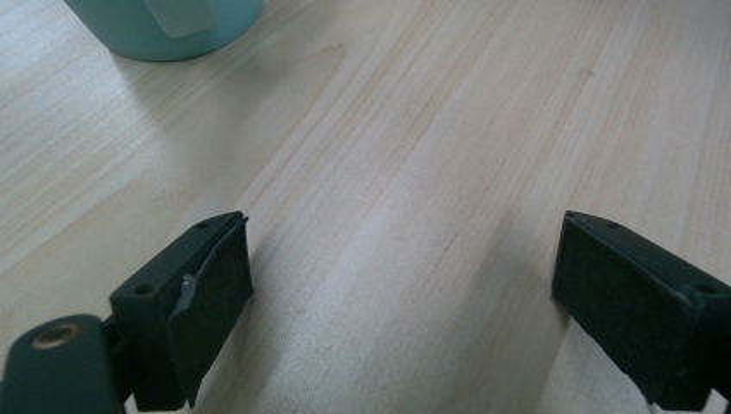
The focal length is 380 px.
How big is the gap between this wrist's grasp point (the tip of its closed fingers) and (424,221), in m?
0.009

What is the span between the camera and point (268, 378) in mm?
92

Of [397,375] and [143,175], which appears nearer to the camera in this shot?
[397,375]

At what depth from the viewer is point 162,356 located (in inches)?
2.39

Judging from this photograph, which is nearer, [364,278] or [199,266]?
[199,266]

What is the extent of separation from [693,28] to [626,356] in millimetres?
163

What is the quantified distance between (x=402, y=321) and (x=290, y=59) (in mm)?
107

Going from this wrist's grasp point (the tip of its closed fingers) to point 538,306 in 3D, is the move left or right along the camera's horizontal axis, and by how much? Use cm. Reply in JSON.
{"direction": "right", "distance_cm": 3.7}

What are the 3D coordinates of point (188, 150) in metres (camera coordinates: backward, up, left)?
(-0.125, 0.019, 0.059)

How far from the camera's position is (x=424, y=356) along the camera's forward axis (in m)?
0.094

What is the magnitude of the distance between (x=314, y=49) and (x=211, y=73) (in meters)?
0.041

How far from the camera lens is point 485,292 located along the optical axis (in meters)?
0.101

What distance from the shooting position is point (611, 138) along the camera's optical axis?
0.127 meters

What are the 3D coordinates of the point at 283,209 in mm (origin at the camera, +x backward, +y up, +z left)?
(-114, -1, 25)

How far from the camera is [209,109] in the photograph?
13.3 cm

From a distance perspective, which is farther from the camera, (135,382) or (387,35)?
(387,35)

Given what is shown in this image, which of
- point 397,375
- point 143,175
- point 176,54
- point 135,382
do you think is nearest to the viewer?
point 135,382

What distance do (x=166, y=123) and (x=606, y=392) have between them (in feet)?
0.504

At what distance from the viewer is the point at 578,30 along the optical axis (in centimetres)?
15.6

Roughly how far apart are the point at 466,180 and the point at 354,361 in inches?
2.50

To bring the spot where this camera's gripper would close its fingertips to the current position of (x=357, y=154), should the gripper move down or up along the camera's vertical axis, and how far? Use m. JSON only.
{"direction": "up", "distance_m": 0.025}

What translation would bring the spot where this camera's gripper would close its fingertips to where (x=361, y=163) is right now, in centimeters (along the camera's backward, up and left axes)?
(-0.8, 2.2, 1.1)

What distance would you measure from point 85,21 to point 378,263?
13.2 centimetres

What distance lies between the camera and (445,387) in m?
0.091

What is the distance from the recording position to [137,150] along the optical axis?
0.410 ft

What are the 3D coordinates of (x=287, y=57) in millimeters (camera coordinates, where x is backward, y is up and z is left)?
(-146, 58, 31)

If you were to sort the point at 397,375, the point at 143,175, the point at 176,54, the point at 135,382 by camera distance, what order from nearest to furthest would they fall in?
the point at 135,382 → the point at 397,375 → the point at 143,175 → the point at 176,54
